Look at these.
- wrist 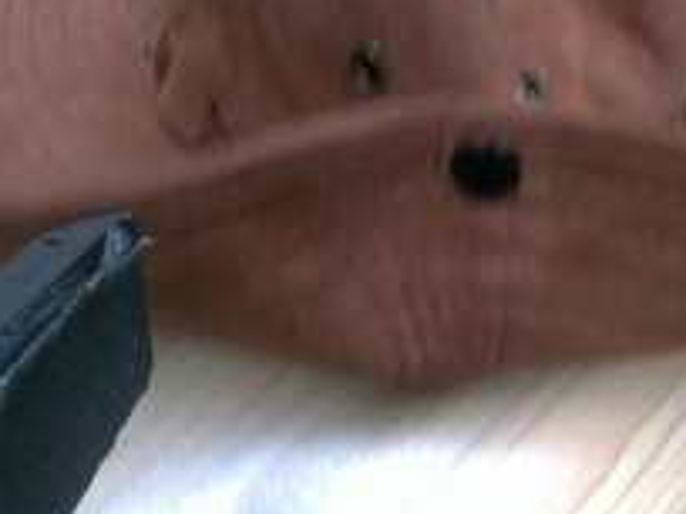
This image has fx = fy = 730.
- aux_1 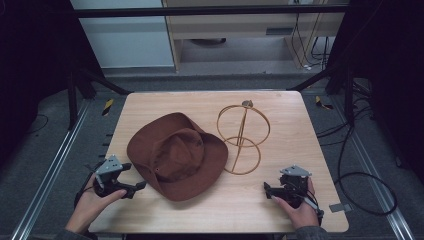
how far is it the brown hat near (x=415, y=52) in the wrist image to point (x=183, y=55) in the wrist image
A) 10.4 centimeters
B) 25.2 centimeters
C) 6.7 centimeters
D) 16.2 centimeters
C
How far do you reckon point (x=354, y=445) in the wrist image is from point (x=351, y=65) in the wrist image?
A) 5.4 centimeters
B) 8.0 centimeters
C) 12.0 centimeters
B
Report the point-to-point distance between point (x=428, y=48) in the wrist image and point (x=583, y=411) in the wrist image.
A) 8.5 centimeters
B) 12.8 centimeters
A
